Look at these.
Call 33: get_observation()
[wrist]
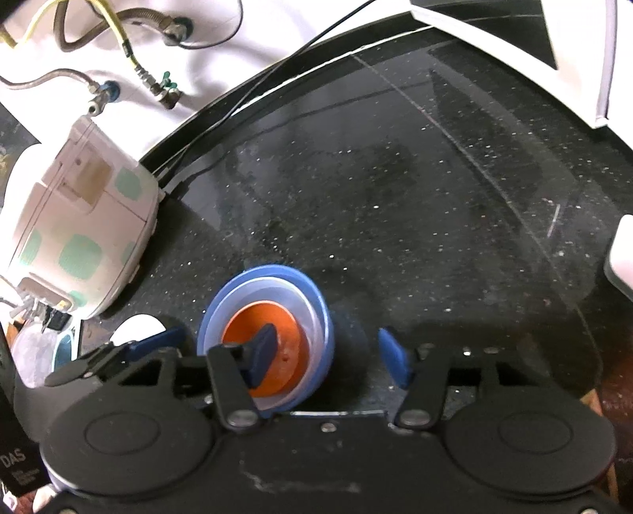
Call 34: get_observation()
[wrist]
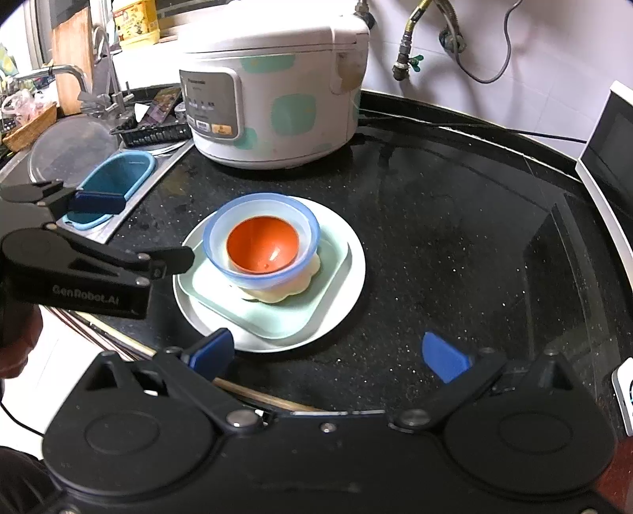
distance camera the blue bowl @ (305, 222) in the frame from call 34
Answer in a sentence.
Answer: The camera's distance to the blue bowl @ (305, 222) in the frame from call 34 comes out to 26.6 cm.
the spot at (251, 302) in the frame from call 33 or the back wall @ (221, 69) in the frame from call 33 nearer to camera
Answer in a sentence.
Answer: In the depth comparison of the spot at (251, 302) in the frame from call 33 and the back wall @ (221, 69) in the frame from call 33, the closer one is the spot at (251, 302) in the frame from call 33.
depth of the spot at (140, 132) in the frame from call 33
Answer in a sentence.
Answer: Seen from the camera, the spot at (140, 132) in the frame from call 33 lies at a depth of 44.8 cm.
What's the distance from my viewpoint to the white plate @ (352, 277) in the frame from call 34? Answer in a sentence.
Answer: The white plate @ (352, 277) in the frame from call 34 sits 27.3 cm from the camera.
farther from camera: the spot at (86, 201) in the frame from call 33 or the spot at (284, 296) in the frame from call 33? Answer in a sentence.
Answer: Of the spot at (86, 201) in the frame from call 33 and the spot at (284, 296) in the frame from call 33, the camera is farther from the spot at (86, 201) in the frame from call 33.
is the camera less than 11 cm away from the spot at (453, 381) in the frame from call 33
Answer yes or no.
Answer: yes
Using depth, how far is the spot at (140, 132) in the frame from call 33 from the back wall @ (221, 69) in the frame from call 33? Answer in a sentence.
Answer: distance from the spot at (140, 132) in the frame from call 33 to the back wall @ (221, 69) in the frame from call 33 is roughly 20.1 cm
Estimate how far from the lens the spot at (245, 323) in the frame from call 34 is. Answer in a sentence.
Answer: The spot at (245, 323) in the frame from call 34 is at a depth of 24.7 cm.
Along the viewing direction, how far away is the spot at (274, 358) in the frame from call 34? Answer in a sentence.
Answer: Along the camera's viewing axis, the spot at (274, 358) in the frame from call 34 is 23.8 cm out.
